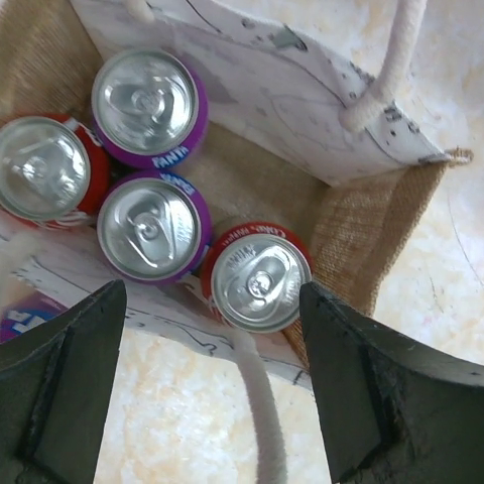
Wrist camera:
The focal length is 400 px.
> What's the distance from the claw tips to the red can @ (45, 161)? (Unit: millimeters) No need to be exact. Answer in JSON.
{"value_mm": 118}
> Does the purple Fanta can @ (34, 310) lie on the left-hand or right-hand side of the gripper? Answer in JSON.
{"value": "left"}
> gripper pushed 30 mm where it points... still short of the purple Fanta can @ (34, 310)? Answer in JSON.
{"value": true}
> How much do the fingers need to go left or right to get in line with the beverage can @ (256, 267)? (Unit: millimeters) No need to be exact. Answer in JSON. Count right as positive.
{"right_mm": 23}
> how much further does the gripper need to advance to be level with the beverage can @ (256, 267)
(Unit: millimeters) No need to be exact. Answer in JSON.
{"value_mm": 43}
